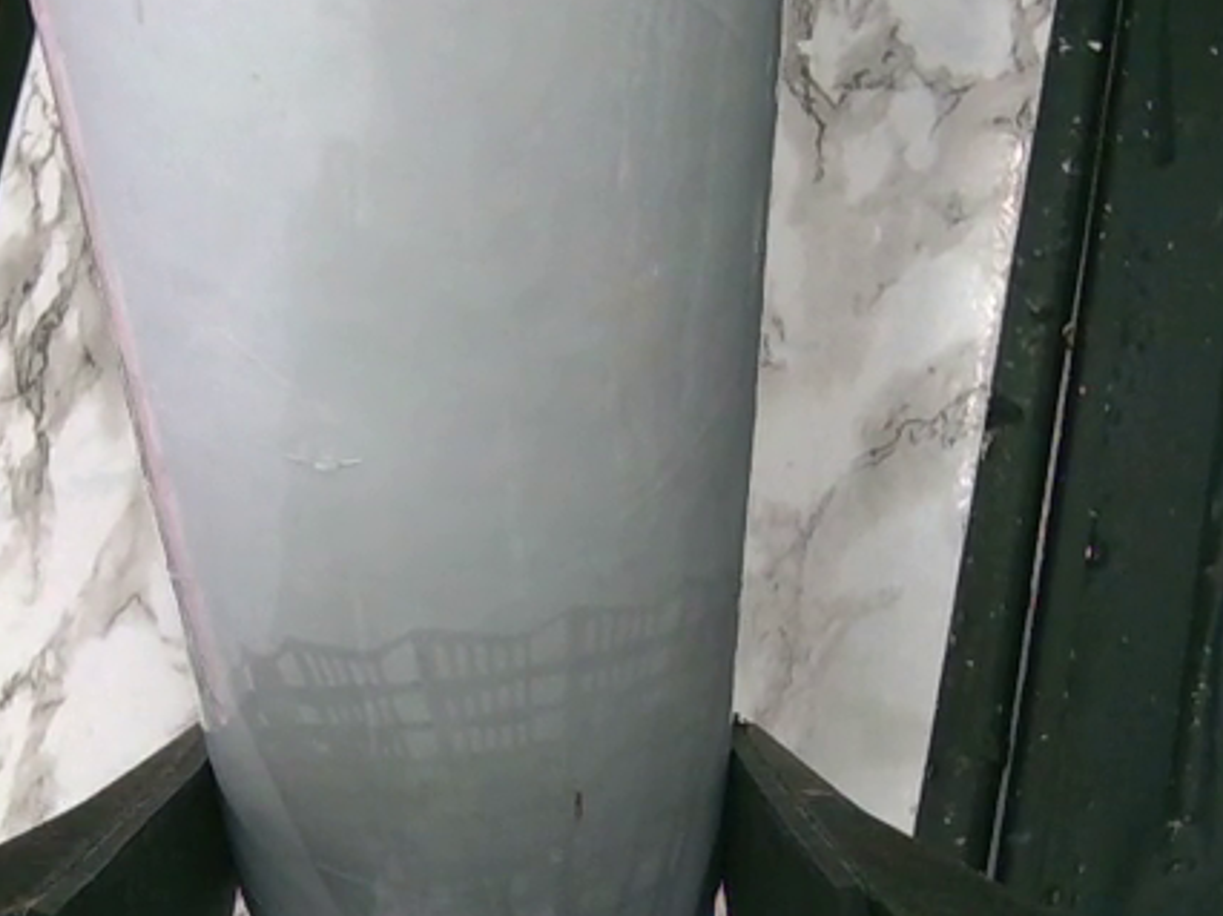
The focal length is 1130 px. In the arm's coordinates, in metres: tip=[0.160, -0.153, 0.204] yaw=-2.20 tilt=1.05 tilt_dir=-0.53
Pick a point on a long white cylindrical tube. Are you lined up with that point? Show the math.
Long white cylindrical tube: pixel (426, 165)
Where the gripper would land if it went straight down: (485, 752)
Gap right in the picture ≈ 0.013 m, after correcting for the viewing angle (in raw pixels, the point is left of the landing spot)
Gap up in the picture ≈ 0.039 m
Picture right, in the arm's axes = (cos(yaw), sin(yaw)) = (cos(-2.20), sin(-2.20)) = (-0.589, -0.808)
Picture up, in the arm's axes = (-sin(yaw), cos(yaw)) = (0.808, -0.589)
Move = gap right * picture right + gap up * picture up = 0.013 * (-0.589, -0.808) + 0.039 * (0.808, -0.589) = (0.024, -0.033) m
Goal = tip + move = (0.160, -0.153) + (0.024, -0.033) = (0.184, -0.186) m
Distance to move = sqrt(0.024^2 + (-0.033)^2) = 0.041 m
Lined up (within 0.02 m)? 0.041 >= 0.02, so no
